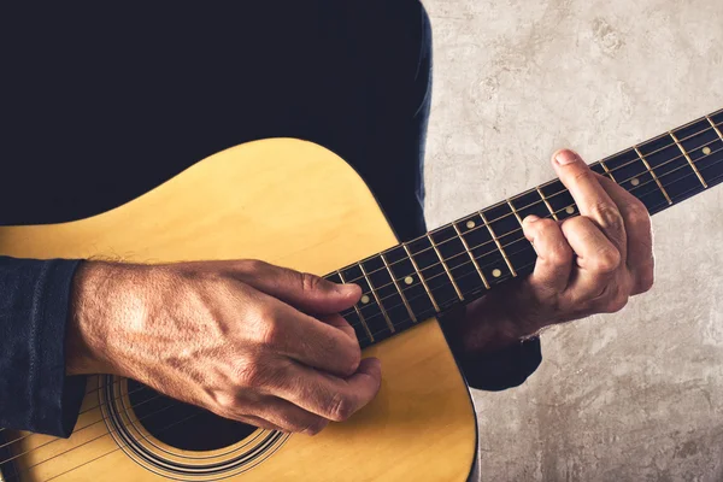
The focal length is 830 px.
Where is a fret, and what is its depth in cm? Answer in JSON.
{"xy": [368, 304], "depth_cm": 56.9}
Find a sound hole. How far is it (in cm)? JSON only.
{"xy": [183, 422], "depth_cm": 57.2}
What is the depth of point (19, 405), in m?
0.52
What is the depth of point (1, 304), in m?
0.51
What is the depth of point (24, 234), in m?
0.59
